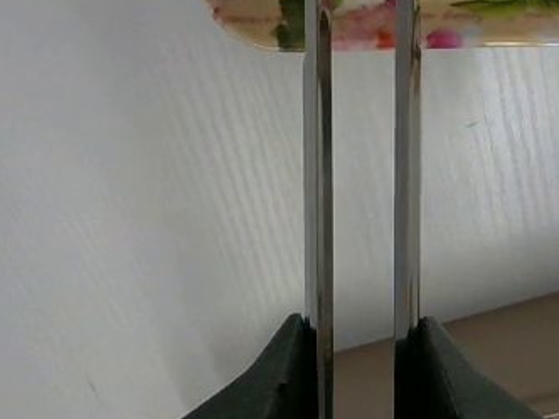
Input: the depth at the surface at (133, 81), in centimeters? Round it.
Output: 23 centimeters.
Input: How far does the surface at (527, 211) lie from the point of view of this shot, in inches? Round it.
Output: 9 inches.
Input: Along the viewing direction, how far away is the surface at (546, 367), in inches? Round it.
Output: 8 inches.
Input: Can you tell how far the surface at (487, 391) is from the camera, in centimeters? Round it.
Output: 9 centimeters.
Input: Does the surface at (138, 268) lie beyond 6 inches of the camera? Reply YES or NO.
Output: YES.
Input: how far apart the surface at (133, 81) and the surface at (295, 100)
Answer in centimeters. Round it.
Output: 5 centimeters.
